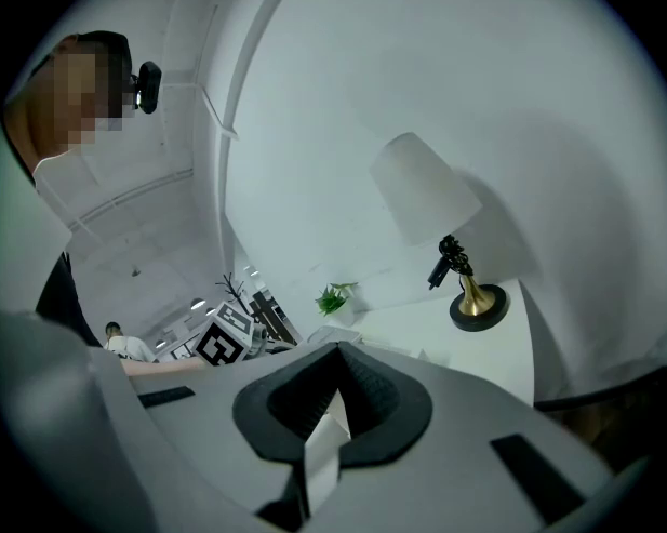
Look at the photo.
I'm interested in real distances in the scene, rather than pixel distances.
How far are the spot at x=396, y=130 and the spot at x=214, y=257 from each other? About 16.0 feet apart.
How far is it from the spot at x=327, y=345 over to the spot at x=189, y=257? About 17.5 feet.
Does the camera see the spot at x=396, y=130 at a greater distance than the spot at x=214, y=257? no
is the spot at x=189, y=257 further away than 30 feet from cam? no
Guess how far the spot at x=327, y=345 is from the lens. About 0.3 feet from the camera.
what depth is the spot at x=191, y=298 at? 15.1 feet or so.
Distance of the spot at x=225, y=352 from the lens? It's 0.6 feet away.
